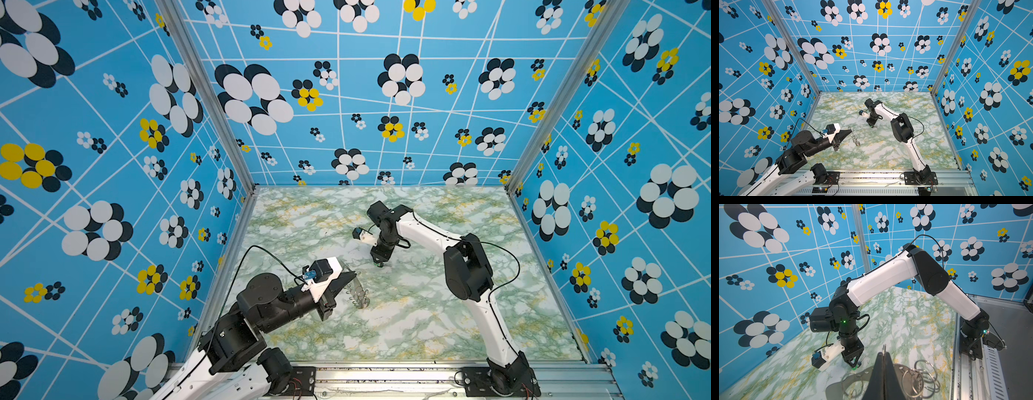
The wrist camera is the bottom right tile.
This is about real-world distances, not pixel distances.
Give an estimate of the distance between the spot at pixel x=947, y=319 and the spot at pixel x=787, y=372. Tell me briefly.
About 741mm.
The spot at pixel x=769, y=225 is how far from the camera? Answer in a sentence.
It's roughly 450mm from the lens.
If I'm looking through this camera, how far away is the spot at pixel x=887, y=335? Tell me briefly.
Depth: 521mm.
